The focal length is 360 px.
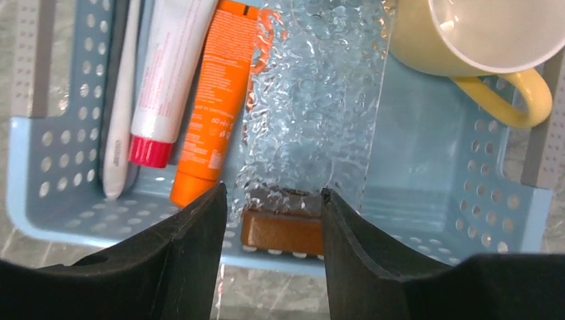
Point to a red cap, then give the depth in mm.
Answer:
[150, 152], 247 mm

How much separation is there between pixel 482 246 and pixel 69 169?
0.271 m

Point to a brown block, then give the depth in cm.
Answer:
(283, 233), 20.2 cm

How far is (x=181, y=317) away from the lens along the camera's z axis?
0.290 feet

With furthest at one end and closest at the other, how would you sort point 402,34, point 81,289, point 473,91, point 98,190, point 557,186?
point 557,186
point 98,190
point 473,91
point 402,34
point 81,289

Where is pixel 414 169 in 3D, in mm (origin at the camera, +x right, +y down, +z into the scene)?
(103, 7, 282)

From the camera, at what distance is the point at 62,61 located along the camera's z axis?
220mm

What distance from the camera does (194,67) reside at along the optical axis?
254 mm

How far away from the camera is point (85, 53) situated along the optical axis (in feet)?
0.732

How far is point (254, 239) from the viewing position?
0.202 meters

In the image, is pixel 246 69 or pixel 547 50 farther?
pixel 246 69

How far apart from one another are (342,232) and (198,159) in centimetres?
16.7

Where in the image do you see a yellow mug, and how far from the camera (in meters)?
(499,9), 0.214 meters

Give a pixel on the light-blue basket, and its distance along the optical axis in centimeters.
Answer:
[35, 193], 20.0 centimeters

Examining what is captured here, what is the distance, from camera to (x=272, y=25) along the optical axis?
198 mm

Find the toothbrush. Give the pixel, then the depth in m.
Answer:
[122, 91], 0.248 m

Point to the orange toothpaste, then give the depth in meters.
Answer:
(210, 100), 0.244 meters

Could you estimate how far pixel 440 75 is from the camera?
0.723 ft

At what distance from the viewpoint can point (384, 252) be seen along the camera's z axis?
0.263ft

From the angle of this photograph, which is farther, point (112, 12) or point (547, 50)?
point (112, 12)

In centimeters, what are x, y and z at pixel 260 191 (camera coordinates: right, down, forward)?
(-1.3, 1.8, 21.1)

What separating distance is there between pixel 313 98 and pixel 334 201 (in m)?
0.095

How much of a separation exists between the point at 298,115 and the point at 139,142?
0.115 meters
